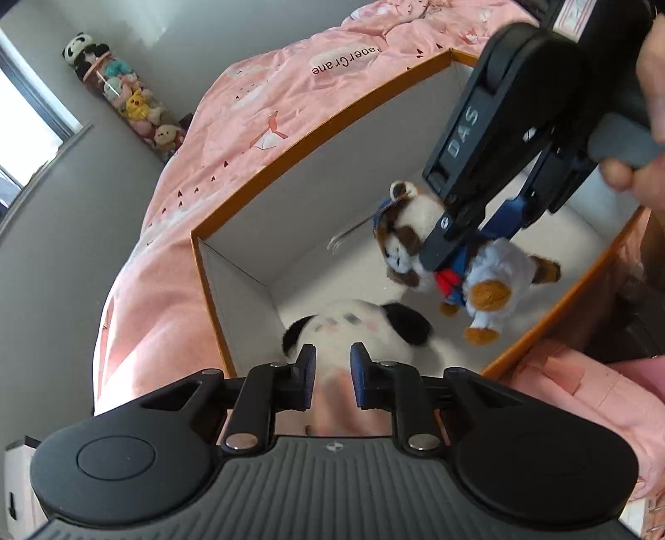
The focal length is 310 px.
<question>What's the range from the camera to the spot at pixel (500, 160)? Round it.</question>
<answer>About 0.11 m</answer>
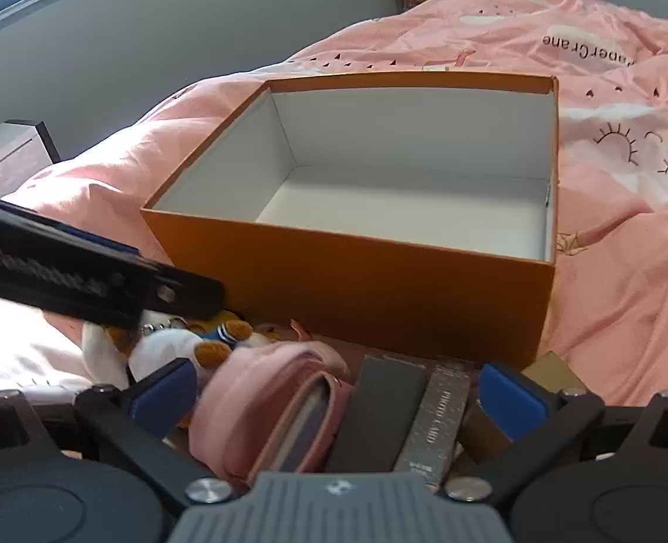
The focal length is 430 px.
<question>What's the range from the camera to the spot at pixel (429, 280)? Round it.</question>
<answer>About 0.24 m</answer>
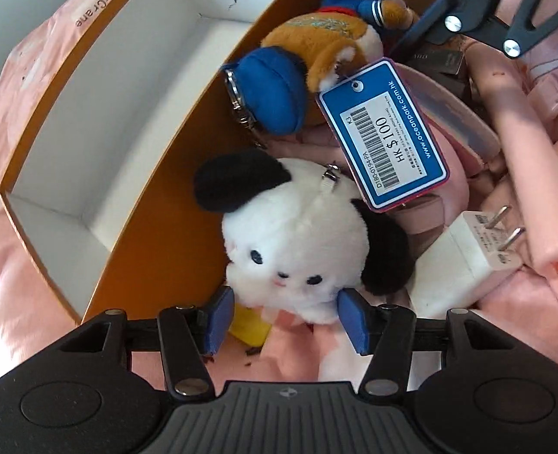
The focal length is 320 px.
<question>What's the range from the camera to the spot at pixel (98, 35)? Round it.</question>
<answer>About 0.23 m</answer>
